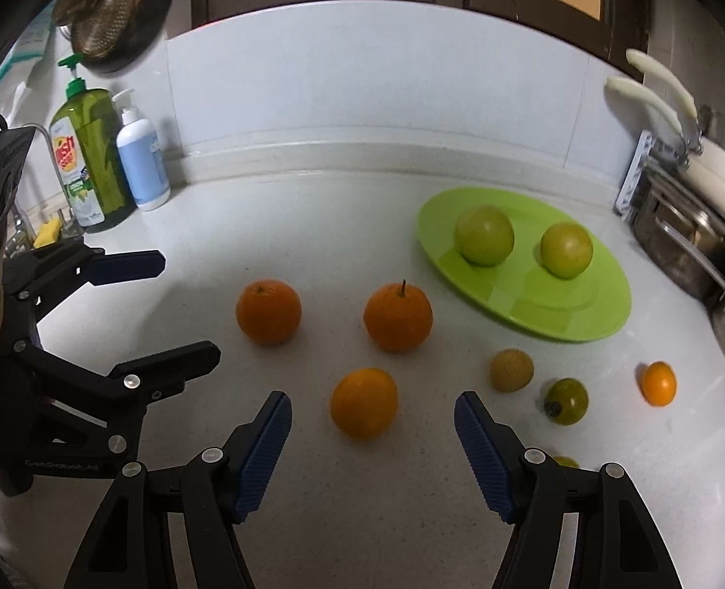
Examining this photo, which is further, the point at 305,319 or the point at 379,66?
the point at 379,66

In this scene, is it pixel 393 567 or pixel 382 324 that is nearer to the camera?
pixel 393 567

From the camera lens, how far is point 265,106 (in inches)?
13.07

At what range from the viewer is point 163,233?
0.958 feet

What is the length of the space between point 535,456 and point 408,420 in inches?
3.52

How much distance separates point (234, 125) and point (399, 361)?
1.268 ft

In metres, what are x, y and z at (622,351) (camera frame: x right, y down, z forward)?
(0.213, 0.043, 0.174)

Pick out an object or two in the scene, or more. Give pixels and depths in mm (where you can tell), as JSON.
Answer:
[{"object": "green dish soap bottle", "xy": [91, 158]}, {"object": "white-and-blue pump bottle", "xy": [142, 158], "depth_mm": 288}, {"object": "green plate", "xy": [564, 314], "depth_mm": 188}, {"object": "brownish fruit", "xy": [511, 370], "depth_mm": 148}, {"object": "smaller orange", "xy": [364, 403], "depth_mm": 128}, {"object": "stemmed orange", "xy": [398, 314], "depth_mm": 162}]

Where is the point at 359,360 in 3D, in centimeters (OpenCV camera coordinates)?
(-0.2, 3.9, 17.7)

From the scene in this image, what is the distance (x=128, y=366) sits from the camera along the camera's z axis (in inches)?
3.47

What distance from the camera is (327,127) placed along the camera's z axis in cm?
35.7

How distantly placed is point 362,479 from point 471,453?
0.065m

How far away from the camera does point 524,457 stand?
0.215 ft

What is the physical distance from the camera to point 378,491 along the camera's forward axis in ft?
0.398

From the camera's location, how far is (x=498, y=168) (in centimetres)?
36.5

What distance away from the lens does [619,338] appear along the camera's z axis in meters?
0.184

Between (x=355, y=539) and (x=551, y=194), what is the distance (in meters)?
0.483

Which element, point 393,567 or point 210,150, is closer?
point 393,567
